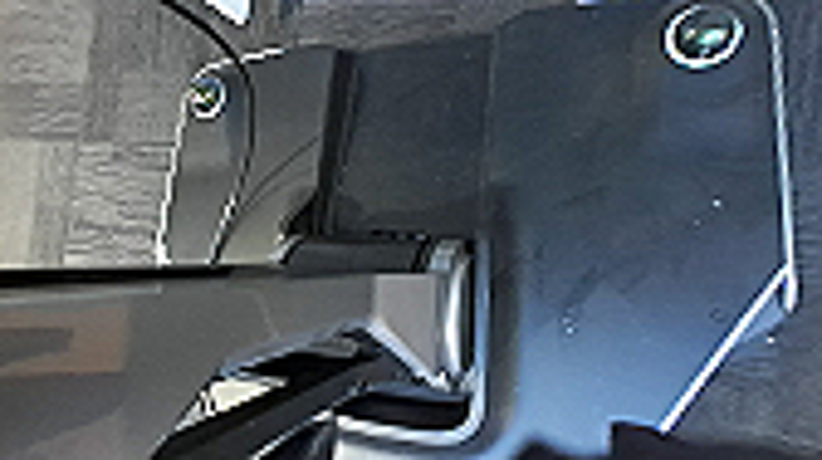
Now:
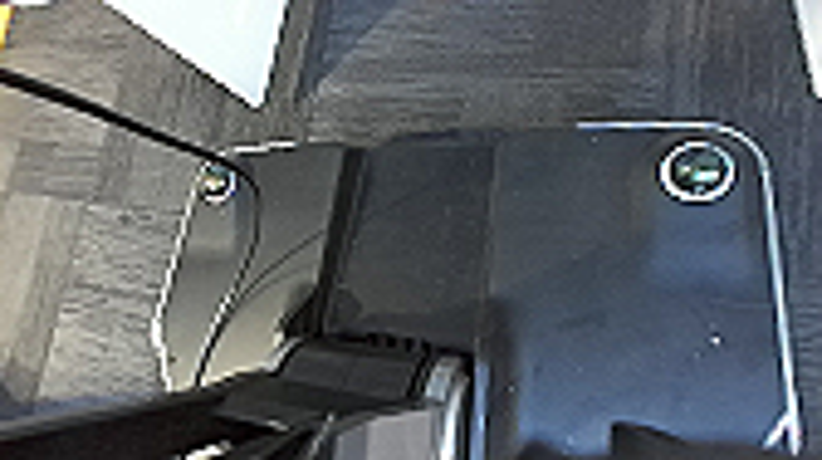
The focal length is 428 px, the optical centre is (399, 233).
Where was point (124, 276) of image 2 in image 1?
[123, 213]
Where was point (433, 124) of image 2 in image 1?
[425, 31]
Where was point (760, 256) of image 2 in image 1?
[765, 115]
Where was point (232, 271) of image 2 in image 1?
[231, 181]
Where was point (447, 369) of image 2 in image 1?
[447, 251]
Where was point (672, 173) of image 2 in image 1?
[677, 39]
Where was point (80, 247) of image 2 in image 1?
[77, 188]
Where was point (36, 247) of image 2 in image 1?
[33, 192]
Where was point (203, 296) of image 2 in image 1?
[203, 212]
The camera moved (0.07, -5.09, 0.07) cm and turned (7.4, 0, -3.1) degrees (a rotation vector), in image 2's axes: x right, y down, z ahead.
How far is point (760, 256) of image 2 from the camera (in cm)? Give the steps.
Same point in image 1: (765, 115)
Lens distortion: small
Corrected for the turn = (765, 115) rotated by (-7.4, 0, 3.1) degrees = (761, 192)
Shift in y = 192 − 256 = -64 px
Pixels from centre = 192 − 233 = -41 px
Depth = (focal length × move down − pixels from centre × move ahead) / shift = (428 × (-5.09) − (-41) × 0.07) / (-64) = (-2178.52 − (-2.87)) / (-64) = -2175.65 / (-64) = 34.0 cm
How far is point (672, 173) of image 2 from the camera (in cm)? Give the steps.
Same point in image 1: (677, 39)
Lens distortion: small
Corrected for the turn = (677, 39) rotated by (-7.4, 0, 3.1) degrees = (673, 117)
Shift in y = 117 − 173 = -56 px
Pixels from centre = 117 − 233 = -116 px
Depth = (focal length × move down − pixels from centre × move ahead) / shift = (428 × (-5.09) − (-116) × 0.07) / (-56) = (-2178.52 − (-8.12)) / (-56) = -2170.4 / (-56) = 38.8 cm
